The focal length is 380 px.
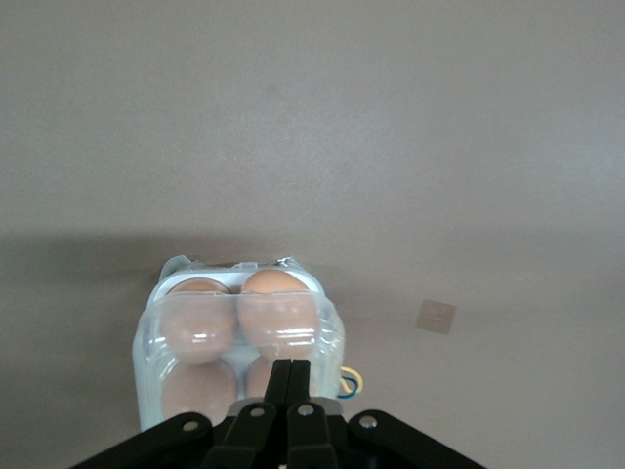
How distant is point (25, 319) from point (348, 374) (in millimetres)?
209

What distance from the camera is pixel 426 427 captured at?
29.7cm

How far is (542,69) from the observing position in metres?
0.286

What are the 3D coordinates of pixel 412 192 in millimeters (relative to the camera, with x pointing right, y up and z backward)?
(70, 33, -272)

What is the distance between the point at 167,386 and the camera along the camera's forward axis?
0.628 feet

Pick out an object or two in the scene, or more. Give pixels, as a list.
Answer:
- clear box (239, 322)

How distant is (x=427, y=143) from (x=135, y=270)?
215 mm

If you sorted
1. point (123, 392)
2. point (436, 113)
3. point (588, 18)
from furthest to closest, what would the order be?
point (588, 18) > point (436, 113) > point (123, 392)

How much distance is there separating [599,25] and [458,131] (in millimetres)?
146

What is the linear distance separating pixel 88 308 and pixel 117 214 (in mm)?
61

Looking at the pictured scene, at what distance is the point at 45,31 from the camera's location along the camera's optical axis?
0.211m

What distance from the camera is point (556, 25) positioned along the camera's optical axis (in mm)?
284

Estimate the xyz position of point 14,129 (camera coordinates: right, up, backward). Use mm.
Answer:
(-170, 62, -212)

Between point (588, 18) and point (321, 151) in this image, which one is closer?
point (321, 151)

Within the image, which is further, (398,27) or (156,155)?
(398,27)

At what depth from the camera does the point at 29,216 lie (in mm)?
219

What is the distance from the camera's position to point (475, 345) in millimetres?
299

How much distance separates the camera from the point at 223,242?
0.805 ft
